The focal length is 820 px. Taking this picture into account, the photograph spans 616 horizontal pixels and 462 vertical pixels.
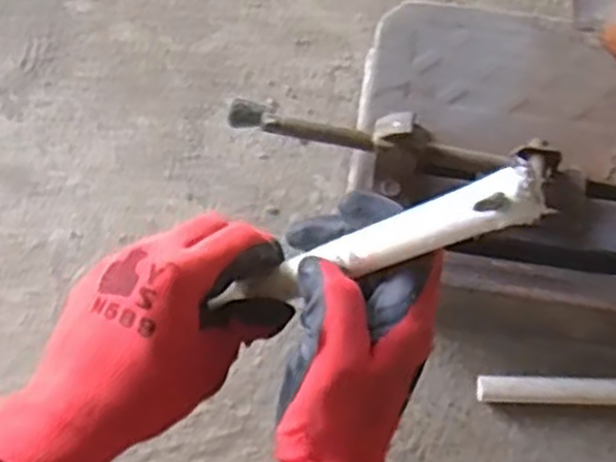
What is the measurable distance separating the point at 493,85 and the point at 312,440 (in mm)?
427

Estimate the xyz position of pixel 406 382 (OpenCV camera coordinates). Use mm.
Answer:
(46, 70, 378)

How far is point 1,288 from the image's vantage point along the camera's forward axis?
0.730 m

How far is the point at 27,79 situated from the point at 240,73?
206 millimetres

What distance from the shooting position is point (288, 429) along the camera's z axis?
1.219 ft

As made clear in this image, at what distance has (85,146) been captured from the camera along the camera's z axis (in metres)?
0.778

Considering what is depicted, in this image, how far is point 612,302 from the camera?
2.067 feet

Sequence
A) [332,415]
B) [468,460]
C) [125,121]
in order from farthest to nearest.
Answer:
[125,121], [468,460], [332,415]

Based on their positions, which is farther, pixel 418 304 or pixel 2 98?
pixel 2 98

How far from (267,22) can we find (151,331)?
50.9cm

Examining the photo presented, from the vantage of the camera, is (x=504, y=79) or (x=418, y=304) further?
(x=504, y=79)

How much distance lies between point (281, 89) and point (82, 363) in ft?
1.517

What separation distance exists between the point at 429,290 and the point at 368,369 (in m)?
0.053

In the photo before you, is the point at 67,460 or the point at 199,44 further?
the point at 199,44

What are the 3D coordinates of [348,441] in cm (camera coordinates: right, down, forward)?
(1.8, 9.5, 36.6)

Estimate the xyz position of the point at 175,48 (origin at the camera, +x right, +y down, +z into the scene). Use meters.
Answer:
(-0.128, -0.178, 0.810)

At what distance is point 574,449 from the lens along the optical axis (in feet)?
2.187

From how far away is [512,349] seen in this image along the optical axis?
26.84 inches

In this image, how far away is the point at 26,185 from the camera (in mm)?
767

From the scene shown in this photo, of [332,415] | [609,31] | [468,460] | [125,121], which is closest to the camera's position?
[609,31]

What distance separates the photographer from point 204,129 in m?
0.776

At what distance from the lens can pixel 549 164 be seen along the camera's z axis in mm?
645

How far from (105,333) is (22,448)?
0.197 ft
